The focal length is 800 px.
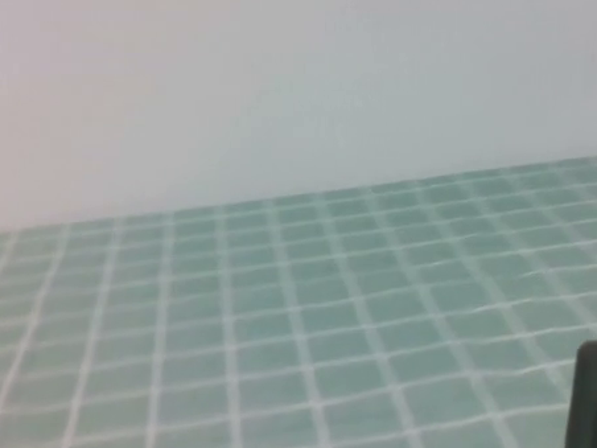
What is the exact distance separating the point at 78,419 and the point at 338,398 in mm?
155

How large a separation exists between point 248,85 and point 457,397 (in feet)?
1.238

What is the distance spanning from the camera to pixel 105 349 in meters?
0.553

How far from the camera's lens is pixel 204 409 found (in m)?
0.476

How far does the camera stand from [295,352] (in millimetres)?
523

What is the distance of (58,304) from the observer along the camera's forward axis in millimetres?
624

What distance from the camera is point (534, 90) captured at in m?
0.761

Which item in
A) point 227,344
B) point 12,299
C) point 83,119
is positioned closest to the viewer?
point 227,344

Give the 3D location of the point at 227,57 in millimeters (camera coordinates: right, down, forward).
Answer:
(-62, -148, 713)

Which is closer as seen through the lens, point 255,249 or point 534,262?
point 534,262

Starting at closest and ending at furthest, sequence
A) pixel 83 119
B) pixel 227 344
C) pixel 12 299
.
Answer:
pixel 227 344 < pixel 12 299 < pixel 83 119

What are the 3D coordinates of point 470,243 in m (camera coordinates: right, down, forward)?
(0.140, 0.016, 0.643)

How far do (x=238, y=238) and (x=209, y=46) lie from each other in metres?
0.170

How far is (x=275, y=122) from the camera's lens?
0.747m

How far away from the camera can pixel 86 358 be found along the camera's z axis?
54.5 cm

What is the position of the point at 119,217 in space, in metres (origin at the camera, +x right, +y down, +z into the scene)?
(-0.172, -0.006, 0.778)

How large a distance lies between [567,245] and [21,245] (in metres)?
0.477

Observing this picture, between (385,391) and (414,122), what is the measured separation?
0.358 metres

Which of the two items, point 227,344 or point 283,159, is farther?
point 283,159

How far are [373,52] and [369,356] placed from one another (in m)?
0.326

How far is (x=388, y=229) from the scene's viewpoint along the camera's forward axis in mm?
689

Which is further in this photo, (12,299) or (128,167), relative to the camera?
(128,167)

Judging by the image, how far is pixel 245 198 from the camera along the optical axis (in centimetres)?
77.8
